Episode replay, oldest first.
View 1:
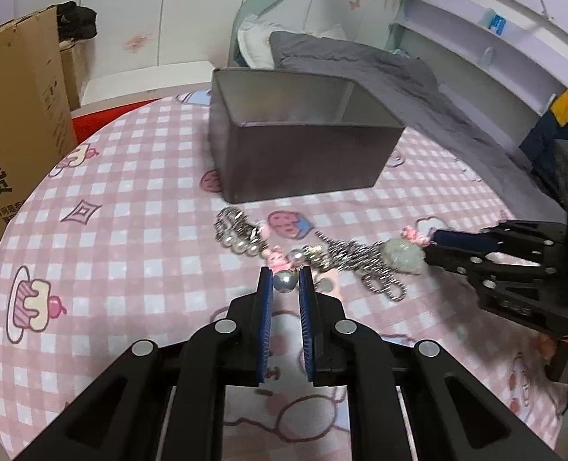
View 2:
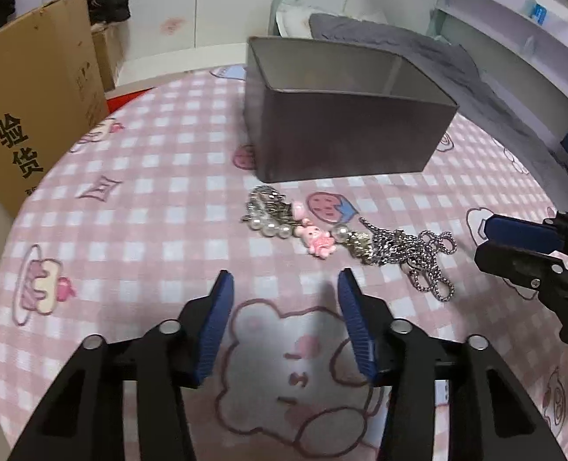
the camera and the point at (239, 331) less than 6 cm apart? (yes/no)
No
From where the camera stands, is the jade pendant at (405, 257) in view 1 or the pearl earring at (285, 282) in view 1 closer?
The pearl earring
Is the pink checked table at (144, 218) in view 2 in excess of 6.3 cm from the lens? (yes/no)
Yes
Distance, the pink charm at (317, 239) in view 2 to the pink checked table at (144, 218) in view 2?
10.1 cm
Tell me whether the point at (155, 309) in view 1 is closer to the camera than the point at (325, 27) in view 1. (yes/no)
Yes
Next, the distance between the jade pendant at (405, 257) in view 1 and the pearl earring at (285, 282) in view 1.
10.5 cm
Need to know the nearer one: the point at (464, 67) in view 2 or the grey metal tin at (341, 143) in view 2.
The grey metal tin at (341, 143) in view 2
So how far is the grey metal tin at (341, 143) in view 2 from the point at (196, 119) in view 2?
12.2 cm
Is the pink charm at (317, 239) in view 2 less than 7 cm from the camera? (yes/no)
No
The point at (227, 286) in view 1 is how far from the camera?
15.3 cm
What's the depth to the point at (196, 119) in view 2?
20.1 cm
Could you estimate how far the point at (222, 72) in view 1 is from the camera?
19.0 cm
